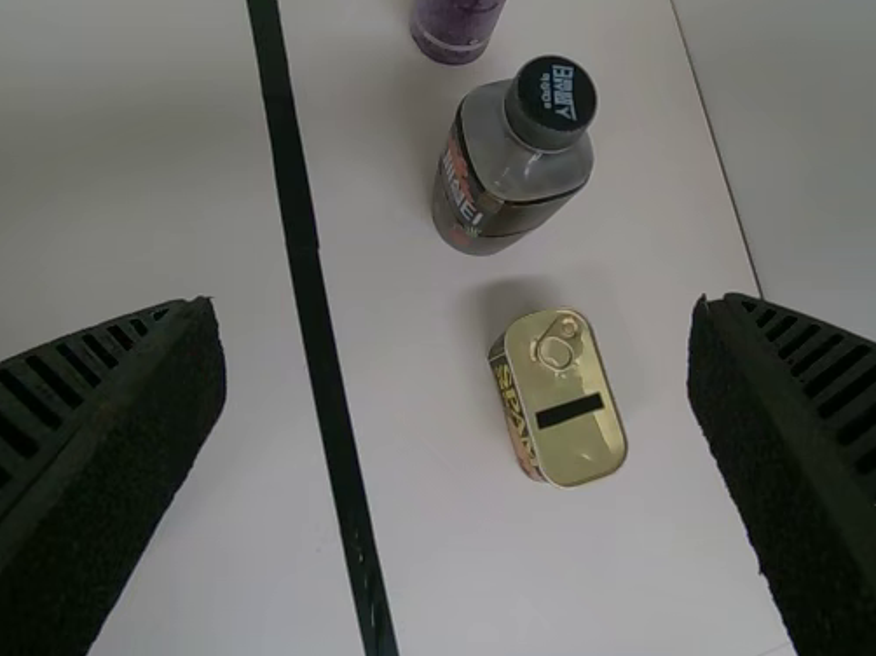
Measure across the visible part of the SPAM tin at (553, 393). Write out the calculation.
Actual span ≈ 10.1 cm
Edge pixels: (527, 314), (584, 484)
Apparent span = √((584 - 527)² + (484 - 314)²) = 179 px
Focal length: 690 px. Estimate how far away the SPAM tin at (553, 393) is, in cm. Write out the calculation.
Depth = focal length × actual span / apparent span = 690 × 10.1 / 179 = 38.9 cm
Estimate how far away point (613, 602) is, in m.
0.42
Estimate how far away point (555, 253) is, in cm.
46.6
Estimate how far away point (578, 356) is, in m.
0.40
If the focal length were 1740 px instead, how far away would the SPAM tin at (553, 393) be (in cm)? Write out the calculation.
Depth = focal length × actual span / apparent span = 1740 × 10.1 / 179 = 98.2 cm
